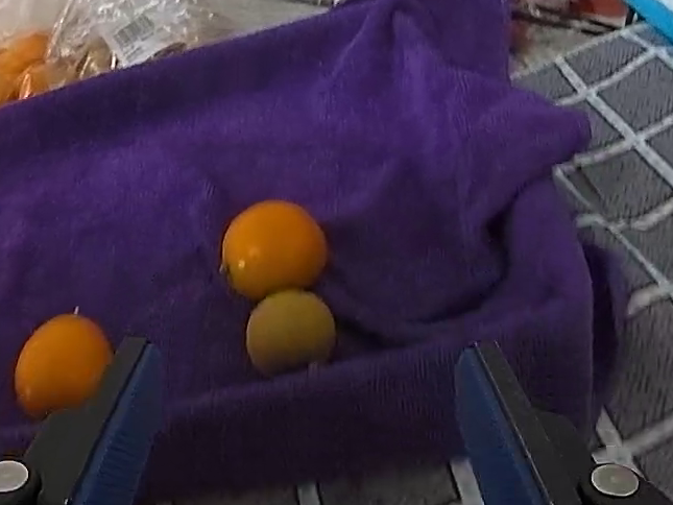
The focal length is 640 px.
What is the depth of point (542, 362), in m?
0.150
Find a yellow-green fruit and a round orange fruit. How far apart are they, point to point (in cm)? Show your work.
Yellow-green fruit: pixel (288, 329), depth ≈ 17.9 cm
Round orange fruit: pixel (63, 362), depth ≈ 17.9 cm
Gap in the image plane ≈ 6.9 cm
Depth gap = 17.9 - 17.9 = 0.0 cm
Total distance = √(gap in the image plane² + depth gap²) = √(6.9² + 0.0²) = 6.9 cm
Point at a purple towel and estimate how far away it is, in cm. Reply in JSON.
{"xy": [381, 113], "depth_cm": 28.1}
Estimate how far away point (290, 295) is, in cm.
18.6
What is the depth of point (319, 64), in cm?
30.8
